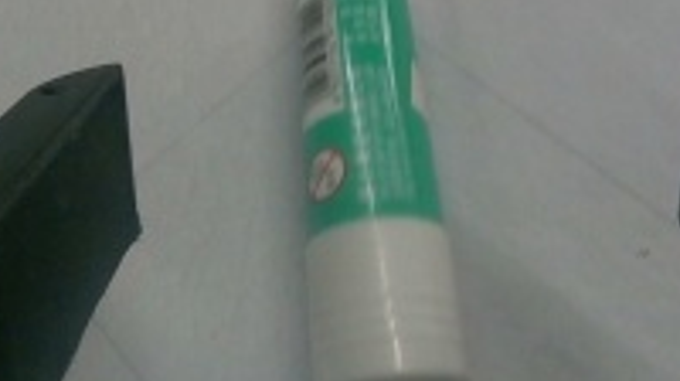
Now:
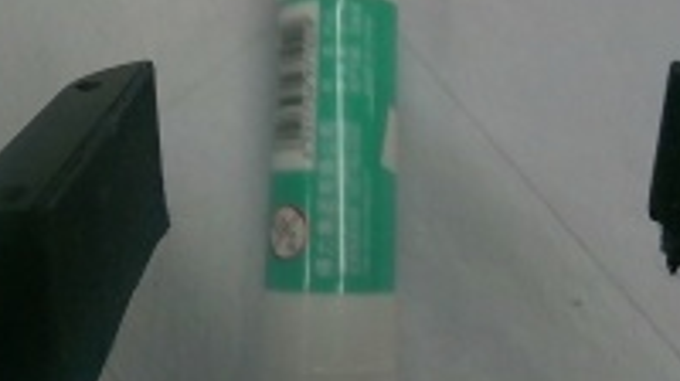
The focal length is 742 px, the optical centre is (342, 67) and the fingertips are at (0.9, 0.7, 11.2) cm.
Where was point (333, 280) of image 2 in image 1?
[377, 204]
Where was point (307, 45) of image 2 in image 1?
[326, 12]
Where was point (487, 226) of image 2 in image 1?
[532, 190]
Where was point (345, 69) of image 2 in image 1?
[363, 24]
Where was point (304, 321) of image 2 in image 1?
[350, 250]
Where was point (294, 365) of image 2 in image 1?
[344, 298]
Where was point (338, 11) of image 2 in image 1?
out of view
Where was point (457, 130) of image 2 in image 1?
[483, 107]
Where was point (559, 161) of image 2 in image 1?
[591, 122]
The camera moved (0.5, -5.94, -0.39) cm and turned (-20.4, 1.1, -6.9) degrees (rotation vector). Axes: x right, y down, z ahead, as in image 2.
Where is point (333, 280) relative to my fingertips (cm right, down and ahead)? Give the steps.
Same point in image 1: (377, 204)
Lens distortion: small
Without the rotation = (377, 204) rotated by (20.4, -1.1, 6.9) degrees = (362, -60)
Shift in y = -60 - 280 = -340 px
Pixels from centre = -60 - 67 = -127 px
Depth = (focal length * move down - pixels from centre * move ahead) / shift = (742 * (-5.94) - (-127) * (-0.39)) / (-340) = (-4407.48 - 49.53) / (-340) = -4457.01 / (-340) = 13.1 cm
Right of the camera = (x - centre x) * depth / focal length = (333 - 342) * 13.1 / 742 = -0.2 cm
Down from the camera = (y - centre y) * depth / focal length = (280 - 67) * 13.1 / 742 = 3.8 cm
From the fingertips = (right, down, depth) - fingertips = (-0.2, 3.8, 13.1) - (0.9, 0.7, 11.2) = (-1.1, 3.1, 1.9) cm
Is that point where the fingertips would close? no
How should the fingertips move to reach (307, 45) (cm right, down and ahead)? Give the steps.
Same point in image 1: (326, 12)
Lens distortion: small
Without the rotation = (326, 12) rotated by (20.4, -1.1, 6.9) degrees = (334, -275)
Shift in y = -275 - 45 = -320 px
Pixels from centre = -275 - 67 = -342 px
Depth = (focal length * move down - pixels from centre * move ahead) / shift = (742 * (-5.94) - (-342) * (-0.39)) / (-320) = (-4407.48 - 133.38) / (-320) = -4540.86 / (-320) = 14.2 cm
Right of the camera = (x - centre x) * depth / focal length = (307 - 342) * 14.2 / 742 = -0.7 cm
Down from the camera = (y - centre y) * depth / focal length = (45 - 67) * 14.2 / 742 = -0.4 cm
From the fingertips = (right, down, depth) - fingertips = (-0.7, -0.4, 14.2) - (0.9, 0.7, 11.2) = (-1.6, -1.1, 3.0) cm
Is that point where the fingertips would close? no
